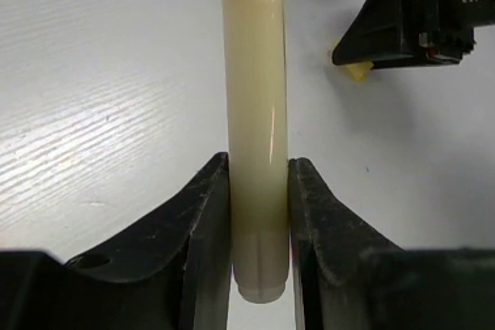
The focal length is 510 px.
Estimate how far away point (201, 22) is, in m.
0.399
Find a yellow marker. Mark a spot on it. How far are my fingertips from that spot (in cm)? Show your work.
Where the fingertips would meet: at (262, 165), depth ~ 14.9 cm
Yellow marker: at (254, 9), depth ~ 12.3 cm
Forward = object depth - fingertip depth = 12.3 - 14.9 = -2.6 cm
Right of the fingertips ~ -0.1 cm
Down from the fingertips ~ -4.0 cm
Total distance = sqrt(forward**2 + right**2 + down**2) = sqrt((-2.6)**2 + (-0.1)**2 + (-4.0)**2) = 4.8 cm
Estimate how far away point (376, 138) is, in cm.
44.0
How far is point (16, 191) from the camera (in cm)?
27.4
